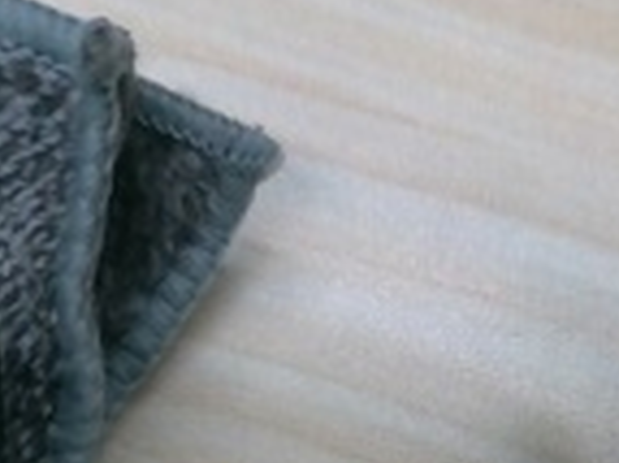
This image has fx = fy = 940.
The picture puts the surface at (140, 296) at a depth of 101 millimeters.
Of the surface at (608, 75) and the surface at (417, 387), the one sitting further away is the surface at (608, 75).
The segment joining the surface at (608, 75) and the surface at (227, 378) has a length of 70 millimeters.
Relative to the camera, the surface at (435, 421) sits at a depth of 115 millimeters.
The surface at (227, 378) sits 116 millimeters from the camera.
